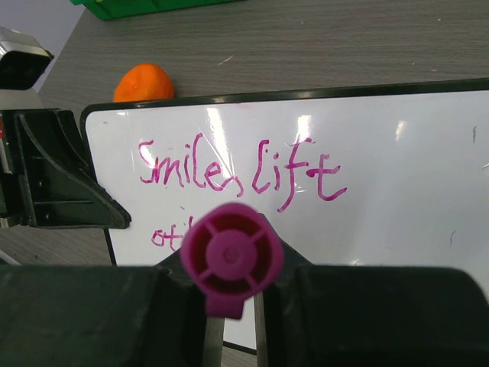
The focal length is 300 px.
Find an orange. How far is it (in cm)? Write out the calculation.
Pixel: (147, 82)
Endpoints: (119, 84), (170, 79)
Size in the image = sqrt((170 - 119)^2 + (84 - 79)^2) = 51 px
Physical size: about 7.2 cm
Depth = focal length * physical size / size in the image = 300 * 7.2 / 51 = 42.4 cm
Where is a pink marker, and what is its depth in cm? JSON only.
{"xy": [231, 251], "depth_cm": 6.1}
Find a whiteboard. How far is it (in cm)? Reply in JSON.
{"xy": [370, 177], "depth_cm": 17.1}
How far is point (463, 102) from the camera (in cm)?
14.4
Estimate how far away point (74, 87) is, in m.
0.55
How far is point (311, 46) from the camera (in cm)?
36.8
